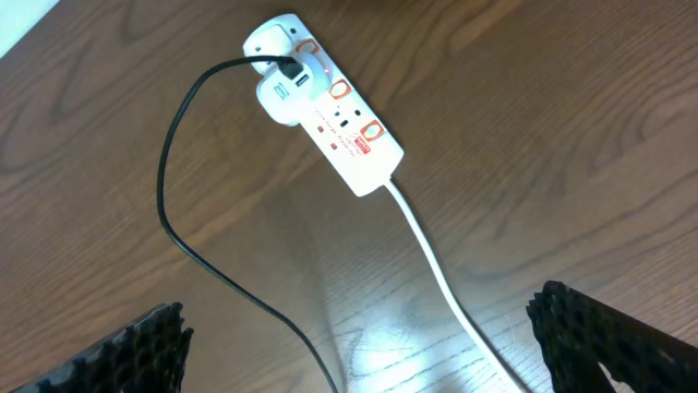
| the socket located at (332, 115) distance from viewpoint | 357 mm |
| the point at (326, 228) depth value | 388 mm |
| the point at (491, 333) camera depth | 368 mm |
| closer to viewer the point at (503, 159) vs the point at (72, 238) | the point at (503, 159) |
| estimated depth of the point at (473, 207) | 366 mm |
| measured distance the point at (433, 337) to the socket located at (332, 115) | 257 mm |
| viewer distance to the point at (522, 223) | 359 mm |
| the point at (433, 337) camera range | 377 mm |
